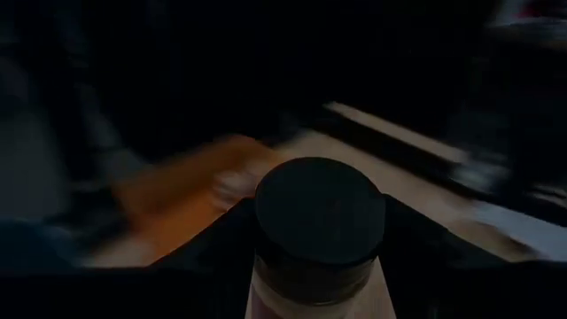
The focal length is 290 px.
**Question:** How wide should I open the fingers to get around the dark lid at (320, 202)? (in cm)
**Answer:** ~3.9 cm

